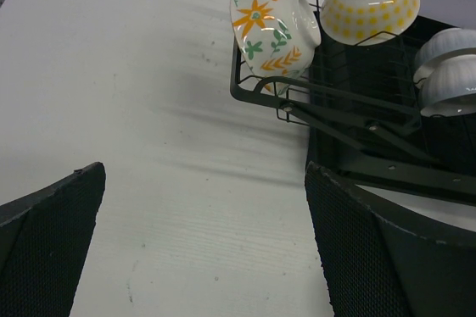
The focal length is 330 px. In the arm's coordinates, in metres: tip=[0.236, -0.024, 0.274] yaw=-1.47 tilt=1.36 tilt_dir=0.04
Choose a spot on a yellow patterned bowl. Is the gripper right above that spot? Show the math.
Yellow patterned bowl: pixel (371, 4)
Where the gripper would land: (151, 263)
Error right in the image ≈ 0.212 m
Error up in the image ≈ 0.262 m
Image right, in the arm's axes = (cos(yaw), sin(yaw)) = (cos(-1.47), sin(-1.47)) = (0.101, -0.995)
Image up, in the arm's axes = (-sin(yaw), cos(yaw)) = (0.995, 0.101)
Move = error right × image right + error up × image up = 0.212 × (0.101, -0.995) + 0.262 × (0.995, 0.101) = (0.282, -0.184) m
New position = tip + move = (0.236, -0.024) + (0.282, -0.184) = (0.518, -0.208) m
Distance to move = √(0.282² + (-0.184)²) = 0.337 m
Lined up (within 0.02 m)? 0.337 ≥ 0.02, so no
